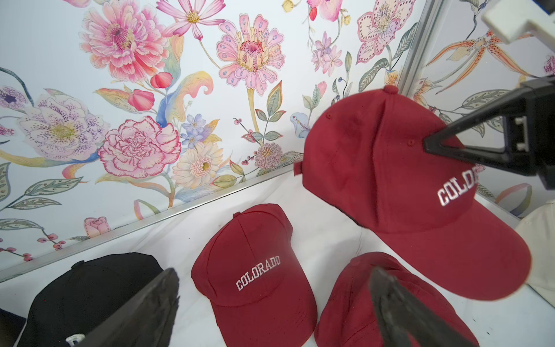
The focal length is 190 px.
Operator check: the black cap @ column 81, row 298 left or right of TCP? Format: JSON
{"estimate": "left"}
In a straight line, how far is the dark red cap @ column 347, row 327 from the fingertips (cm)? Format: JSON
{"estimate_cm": 22}
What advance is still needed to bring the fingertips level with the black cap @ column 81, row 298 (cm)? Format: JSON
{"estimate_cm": 11}
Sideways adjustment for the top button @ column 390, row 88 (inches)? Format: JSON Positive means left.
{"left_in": -5}
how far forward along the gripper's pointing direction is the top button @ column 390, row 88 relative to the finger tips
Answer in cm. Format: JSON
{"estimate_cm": 17}
